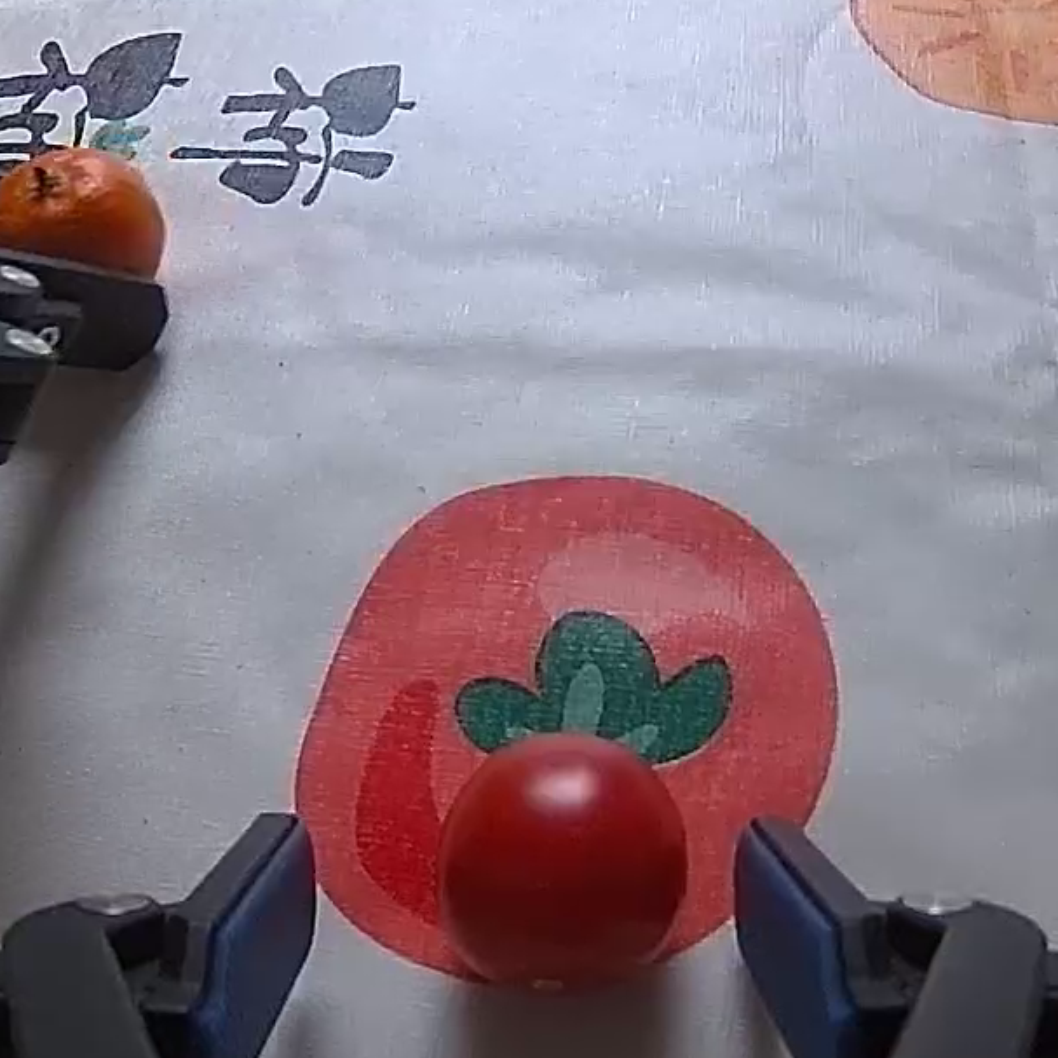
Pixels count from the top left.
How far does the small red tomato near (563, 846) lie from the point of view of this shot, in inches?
It's 5.9 in away.
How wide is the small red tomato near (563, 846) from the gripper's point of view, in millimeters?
30 mm
